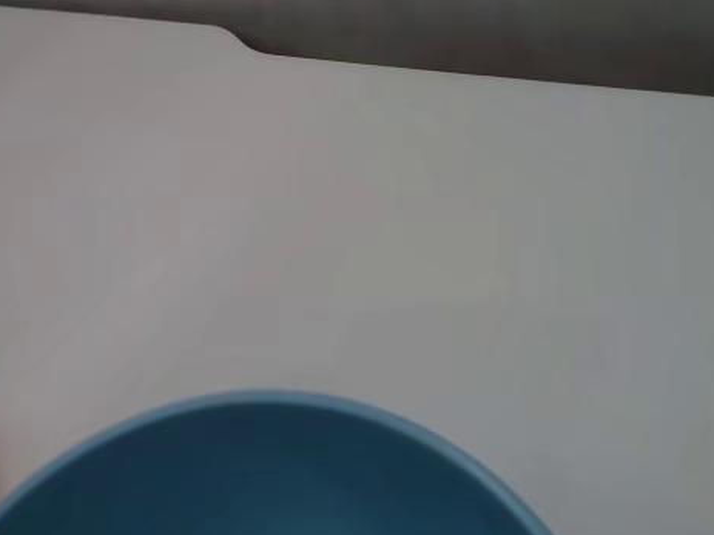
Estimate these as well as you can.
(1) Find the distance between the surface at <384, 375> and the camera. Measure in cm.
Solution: ~38.7 centimeters
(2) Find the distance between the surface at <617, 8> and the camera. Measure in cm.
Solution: ~49.8 centimeters
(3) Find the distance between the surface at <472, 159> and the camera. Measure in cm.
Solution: ~47.3 centimeters
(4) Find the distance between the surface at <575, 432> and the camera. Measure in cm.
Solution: ~34.6 centimeters
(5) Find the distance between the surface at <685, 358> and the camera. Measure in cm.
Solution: ~35.9 centimeters
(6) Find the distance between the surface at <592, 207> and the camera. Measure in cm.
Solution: ~42.9 centimeters
